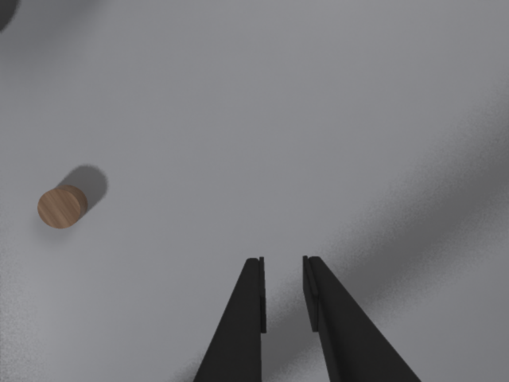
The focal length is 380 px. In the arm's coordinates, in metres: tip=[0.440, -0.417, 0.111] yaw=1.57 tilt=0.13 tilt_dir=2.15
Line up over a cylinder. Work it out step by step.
Cylinder: pixel (62, 206)
Where the gripper would land: (247, 187)
Offset right in the image ≈ -0.162 m
Offset up in the image ≈ -0.005 m
Image right, in the arm's axes = (cos(yaw), sin(yaw)) = (cos(1.57), sin(1.57)) = (0.001, 1.000)
Image up, in the arm's axes = (-sin(yaw), cos(yaw)) = (-1.000, 0.001)
Move = offset right · image right + offset up · image up = -0.162 · (0.001, 1.000) + (-0.005) · (-1.000, 0.001) = (0.005, -0.162) m
Goal = tip + move = (0.440, -0.417) + (0.005, -0.162) = (0.445, -0.579) m
Distance to move = √(0.005² + (-0.162)²) = 0.162 m
Already lined up (within 0.02 m)? 0.162 ≥ 0.02, so no
